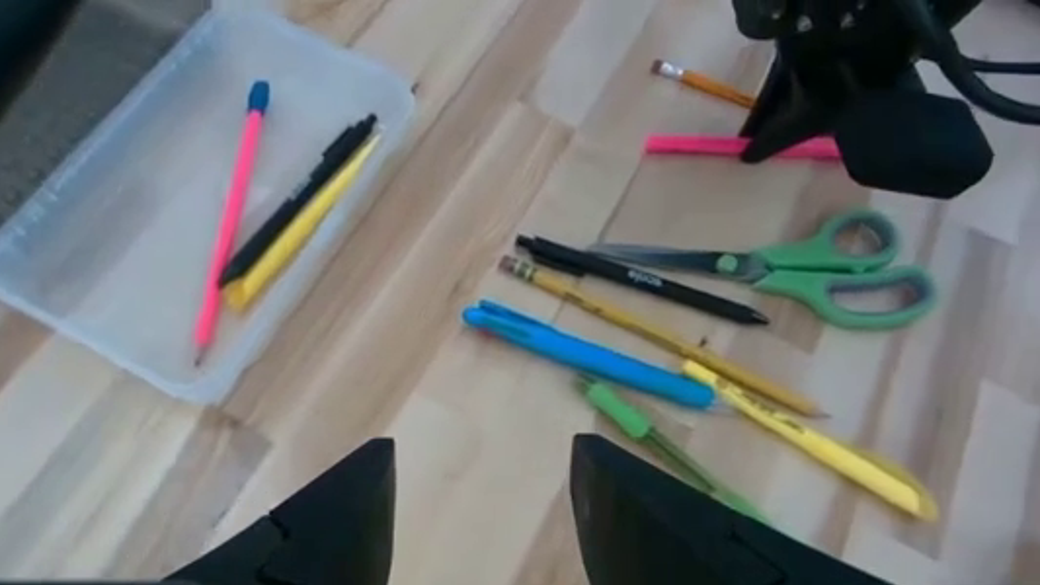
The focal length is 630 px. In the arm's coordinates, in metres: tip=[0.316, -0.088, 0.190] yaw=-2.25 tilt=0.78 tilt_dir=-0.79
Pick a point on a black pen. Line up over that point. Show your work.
Black pen: pixel (640, 283)
Where the gripper would land: (404, 574)
Error right in the image ≈ 0.127 m
Error up in the image ≈ 0.153 m
Image right, in the arm's axes = (cos(yaw), sin(yaw)) = (cos(-2.25), sin(-2.25)) = (-0.628, -0.778)
Image up, in the arm's axes = (-sin(yaw), cos(yaw)) = (0.778, -0.628)
Move = error right * image right + error up * image up = 0.127 * (-0.628, -0.778) + 0.153 * (0.778, -0.628) = (0.039, -0.195) m
Goal = tip + move = (0.316, -0.088) + (0.039, -0.195) = (0.355, -0.283) m
Distance to move = sqrt(0.039^2 + (-0.195)^2) = 0.199 m
Lined up already (within 0.02 m)? 0.199 >= 0.02, so no
